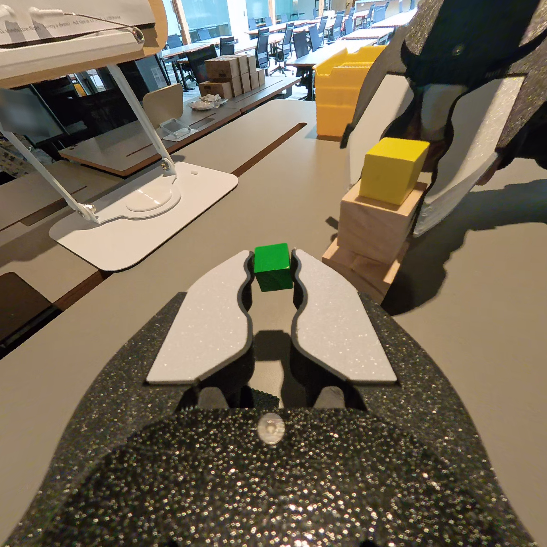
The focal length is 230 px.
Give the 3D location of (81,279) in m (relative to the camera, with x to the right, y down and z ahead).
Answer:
(-0.204, 0.006, 0.244)

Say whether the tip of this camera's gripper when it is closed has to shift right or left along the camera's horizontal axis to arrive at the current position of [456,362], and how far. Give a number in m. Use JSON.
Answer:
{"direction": "right", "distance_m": 0.131}

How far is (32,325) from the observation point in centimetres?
21.5

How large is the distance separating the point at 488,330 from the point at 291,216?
0.707ft

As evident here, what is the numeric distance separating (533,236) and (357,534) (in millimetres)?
334

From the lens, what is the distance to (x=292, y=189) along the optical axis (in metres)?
0.33

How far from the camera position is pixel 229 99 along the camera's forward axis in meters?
2.26

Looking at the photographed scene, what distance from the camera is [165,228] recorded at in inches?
11.24

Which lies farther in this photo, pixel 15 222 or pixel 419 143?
pixel 15 222

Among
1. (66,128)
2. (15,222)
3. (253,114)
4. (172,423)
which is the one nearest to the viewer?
(172,423)

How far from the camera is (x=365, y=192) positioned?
5.39 inches

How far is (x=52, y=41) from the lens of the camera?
9.02 inches

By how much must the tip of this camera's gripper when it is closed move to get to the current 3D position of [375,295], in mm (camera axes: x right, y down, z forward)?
(76, 26, 26)

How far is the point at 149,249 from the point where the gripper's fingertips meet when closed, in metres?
0.18

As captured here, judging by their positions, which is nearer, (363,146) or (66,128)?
(363,146)

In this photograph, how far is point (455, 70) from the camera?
5.56 inches

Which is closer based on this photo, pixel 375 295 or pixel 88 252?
pixel 375 295

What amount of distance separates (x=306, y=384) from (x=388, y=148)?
0.13 meters

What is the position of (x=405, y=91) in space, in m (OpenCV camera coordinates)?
(0.086, -0.118, 0.148)

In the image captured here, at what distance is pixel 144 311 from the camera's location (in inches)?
8.32

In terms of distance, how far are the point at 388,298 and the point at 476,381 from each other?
0.08 m

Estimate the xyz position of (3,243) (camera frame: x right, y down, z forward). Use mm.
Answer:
(-1246, -140, 1059)

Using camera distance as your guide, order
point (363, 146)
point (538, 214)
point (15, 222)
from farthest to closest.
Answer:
point (15, 222) → point (538, 214) → point (363, 146)

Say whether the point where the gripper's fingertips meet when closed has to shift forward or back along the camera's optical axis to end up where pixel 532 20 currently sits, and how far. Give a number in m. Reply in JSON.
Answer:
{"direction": "back", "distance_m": 0.025}

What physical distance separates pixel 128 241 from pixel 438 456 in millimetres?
315

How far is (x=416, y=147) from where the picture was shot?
120 millimetres
